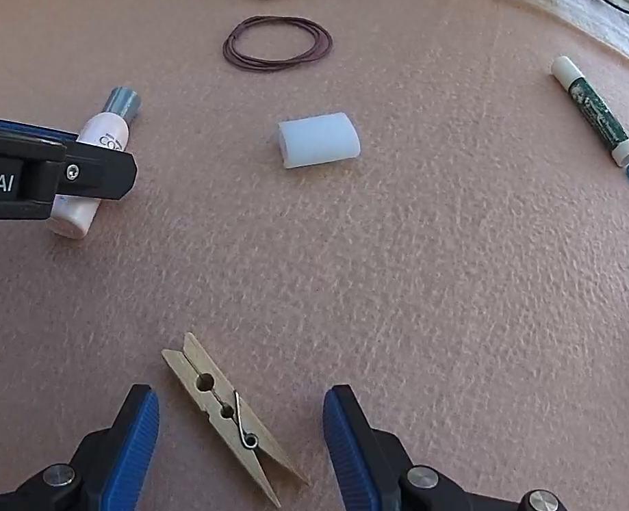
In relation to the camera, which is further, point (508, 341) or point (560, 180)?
point (560, 180)

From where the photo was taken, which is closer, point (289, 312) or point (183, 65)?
point (289, 312)

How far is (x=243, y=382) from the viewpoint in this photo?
124mm

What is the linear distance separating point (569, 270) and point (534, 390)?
0.051 meters

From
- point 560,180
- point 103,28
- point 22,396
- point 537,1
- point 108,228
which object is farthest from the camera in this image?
point 537,1

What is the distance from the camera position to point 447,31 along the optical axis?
20.9 centimetres

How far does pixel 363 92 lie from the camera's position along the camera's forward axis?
0.180m

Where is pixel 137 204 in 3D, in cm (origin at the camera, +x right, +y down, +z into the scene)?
(-6.6, -2.0, 15.0)

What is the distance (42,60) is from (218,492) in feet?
0.802

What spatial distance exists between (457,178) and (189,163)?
10.7 centimetres

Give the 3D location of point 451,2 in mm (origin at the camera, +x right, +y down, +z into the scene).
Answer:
(94, -161, 226)

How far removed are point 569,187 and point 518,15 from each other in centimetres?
14.7

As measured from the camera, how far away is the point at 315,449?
0.117 meters

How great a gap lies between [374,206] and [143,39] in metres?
0.157

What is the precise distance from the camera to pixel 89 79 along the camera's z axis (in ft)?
0.598

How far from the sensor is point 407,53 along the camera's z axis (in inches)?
7.71

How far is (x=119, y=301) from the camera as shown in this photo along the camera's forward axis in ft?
0.436

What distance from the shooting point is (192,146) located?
0.163 meters

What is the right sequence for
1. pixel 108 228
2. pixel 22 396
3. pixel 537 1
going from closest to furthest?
pixel 22 396 < pixel 108 228 < pixel 537 1

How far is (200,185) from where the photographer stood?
0.154 metres

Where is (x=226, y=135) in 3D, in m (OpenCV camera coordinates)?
(-0.034, -0.050, 0.166)

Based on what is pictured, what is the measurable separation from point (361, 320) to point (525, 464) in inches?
3.01

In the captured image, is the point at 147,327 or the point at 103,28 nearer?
the point at 147,327
